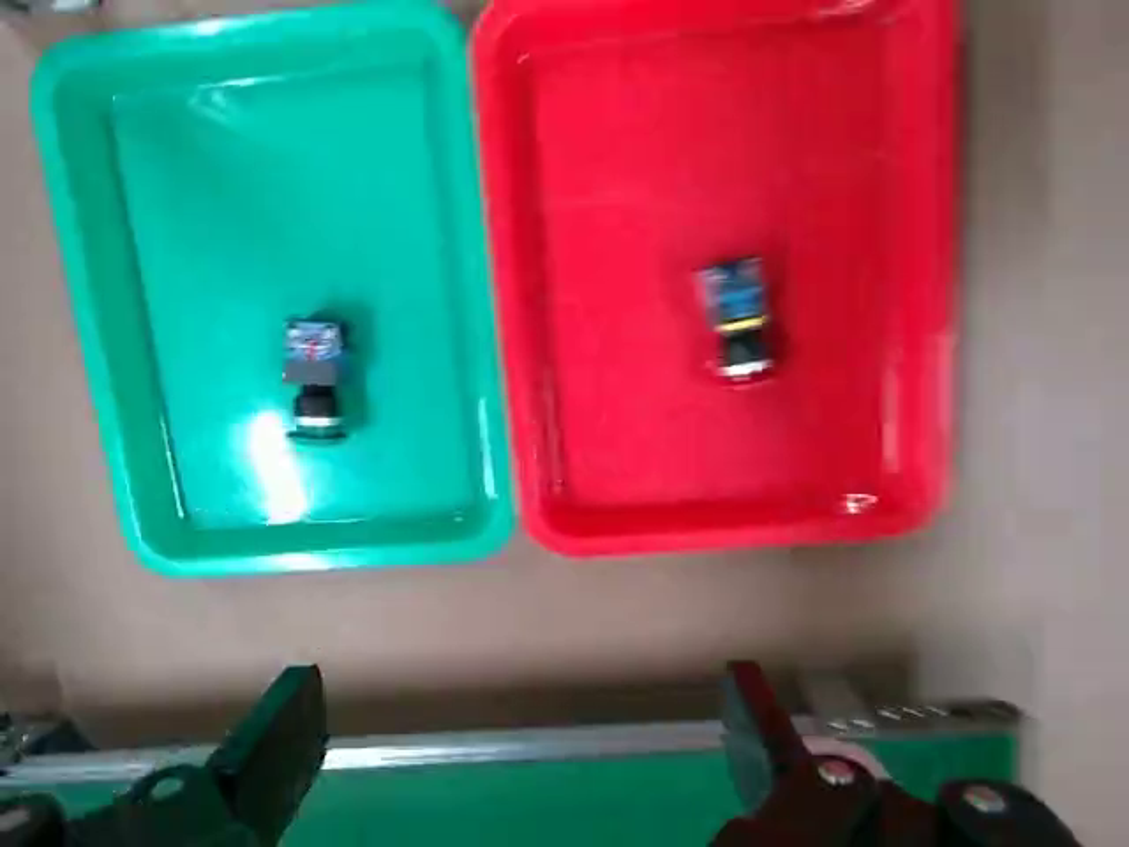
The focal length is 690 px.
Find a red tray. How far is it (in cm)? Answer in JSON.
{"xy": [667, 140], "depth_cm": 40.6}
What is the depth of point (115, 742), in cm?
51.2
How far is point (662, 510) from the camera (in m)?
0.45
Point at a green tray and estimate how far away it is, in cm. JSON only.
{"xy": [256, 172], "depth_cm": 42.5}
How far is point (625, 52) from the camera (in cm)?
39.8
